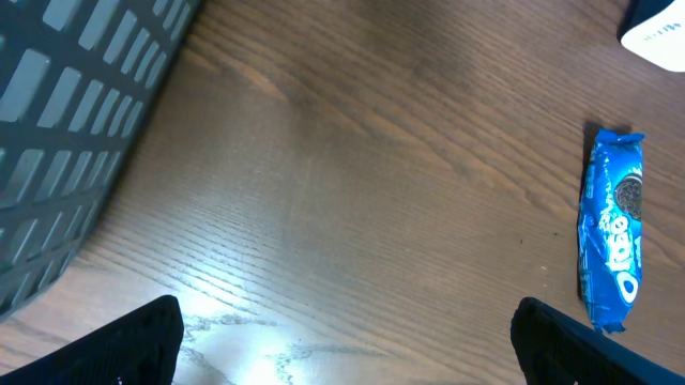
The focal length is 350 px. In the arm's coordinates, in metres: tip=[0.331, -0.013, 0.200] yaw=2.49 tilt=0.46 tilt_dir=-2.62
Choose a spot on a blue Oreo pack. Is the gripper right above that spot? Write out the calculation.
Blue Oreo pack: pixel (610, 219)
Where the gripper would land: (297, 225)
Gap right in the image: about 0.297 m
Gap up in the image: about 0.005 m
Image right, in the arm's axes = (cos(yaw), sin(yaw)) = (cos(2.49), sin(2.49)) = (-0.795, 0.606)
Image up, in the arm's axes = (-sin(yaw), cos(yaw)) = (-0.606, -0.795)
Move = gap right * image right + gap up * image up = 0.297 * (-0.795, 0.606) + 0.005 * (-0.606, -0.795) = (-0.239, 0.176) m
Goal = tip + move = (0.331, -0.013) + (-0.239, 0.176) = (0.092, 0.163) m
Length of the move = sqrt((-0.239)^2 + 0.176^2) = 0.297 m
Lined up (within 0.02 m)? 0.297 >= 0.02, so no
